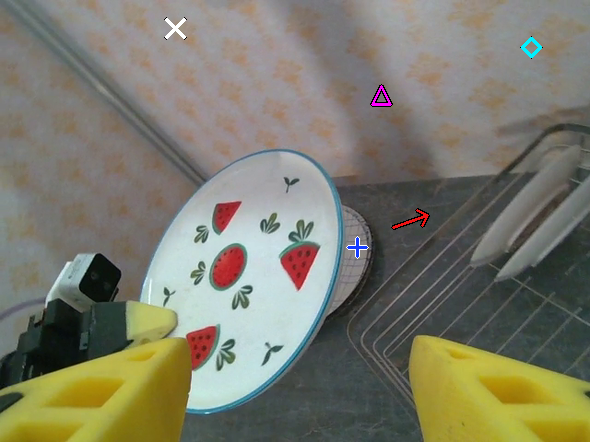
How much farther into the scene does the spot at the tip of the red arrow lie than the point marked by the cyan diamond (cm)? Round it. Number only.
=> 20
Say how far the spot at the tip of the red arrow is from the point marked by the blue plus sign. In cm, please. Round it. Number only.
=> 13
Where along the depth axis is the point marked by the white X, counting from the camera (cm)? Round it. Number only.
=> 60
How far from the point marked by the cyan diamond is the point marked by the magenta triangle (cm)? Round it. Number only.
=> 20
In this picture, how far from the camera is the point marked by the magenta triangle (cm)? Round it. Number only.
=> 56
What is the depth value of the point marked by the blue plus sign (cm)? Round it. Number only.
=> 63
